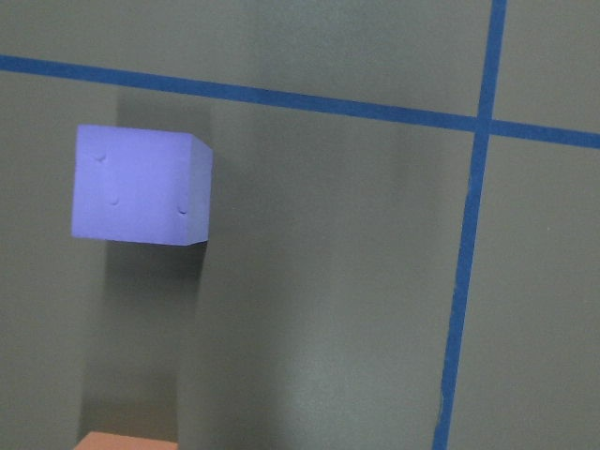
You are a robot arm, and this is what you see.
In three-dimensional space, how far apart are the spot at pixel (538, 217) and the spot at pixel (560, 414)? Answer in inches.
5.5 inches
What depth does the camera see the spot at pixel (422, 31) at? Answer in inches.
11.8 inches
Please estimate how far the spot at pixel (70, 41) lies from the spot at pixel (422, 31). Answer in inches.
9.5 inches
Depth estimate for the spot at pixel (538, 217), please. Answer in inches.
11.9 inches
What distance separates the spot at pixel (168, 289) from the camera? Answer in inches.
11.7 inches
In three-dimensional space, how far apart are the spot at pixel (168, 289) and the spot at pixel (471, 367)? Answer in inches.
8.6 inches
